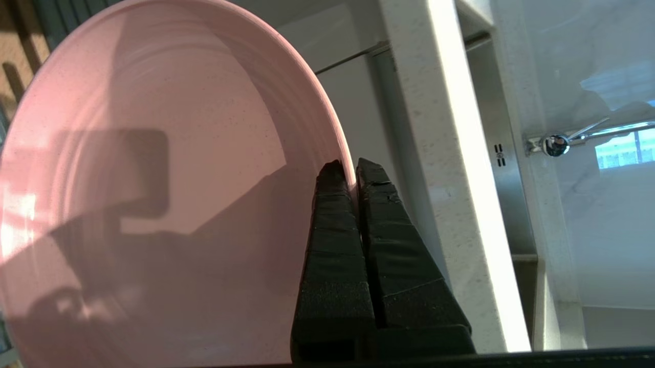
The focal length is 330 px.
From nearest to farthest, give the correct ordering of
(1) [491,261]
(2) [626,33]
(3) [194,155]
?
(3) [194,155], (1) [491,261], (2) [626,33]

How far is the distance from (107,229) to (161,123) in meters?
0.065

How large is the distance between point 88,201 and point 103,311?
58mm

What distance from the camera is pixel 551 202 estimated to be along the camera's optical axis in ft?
2.526

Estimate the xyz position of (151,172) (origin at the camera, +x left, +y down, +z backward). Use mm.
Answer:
(92, -8, -174)

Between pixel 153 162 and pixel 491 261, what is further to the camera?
pixel 491 261

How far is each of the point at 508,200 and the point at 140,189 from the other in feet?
2.648

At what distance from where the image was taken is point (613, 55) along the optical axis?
2.068 feet

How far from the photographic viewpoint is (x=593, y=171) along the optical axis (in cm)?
70.5

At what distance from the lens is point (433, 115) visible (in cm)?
28.2

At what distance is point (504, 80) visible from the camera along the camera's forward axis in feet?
2.349

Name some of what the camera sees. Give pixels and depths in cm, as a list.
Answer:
- speckled matte pink plate (153, 179): 17.4 cm

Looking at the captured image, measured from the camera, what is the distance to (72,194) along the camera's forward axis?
0.566 feet

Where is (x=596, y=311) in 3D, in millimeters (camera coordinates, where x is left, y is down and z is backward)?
(-634, 290, -778)

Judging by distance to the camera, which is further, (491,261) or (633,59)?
(633,59)

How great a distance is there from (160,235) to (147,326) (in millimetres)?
46

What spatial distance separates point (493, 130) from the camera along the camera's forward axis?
750mm

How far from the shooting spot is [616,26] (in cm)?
61.7
